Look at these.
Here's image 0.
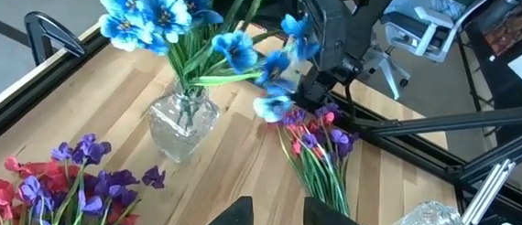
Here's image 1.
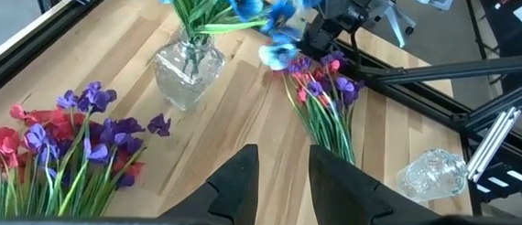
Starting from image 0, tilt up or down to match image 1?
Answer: Down
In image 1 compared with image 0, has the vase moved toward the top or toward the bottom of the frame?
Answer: Toward the top
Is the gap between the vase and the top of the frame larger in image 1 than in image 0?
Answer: No
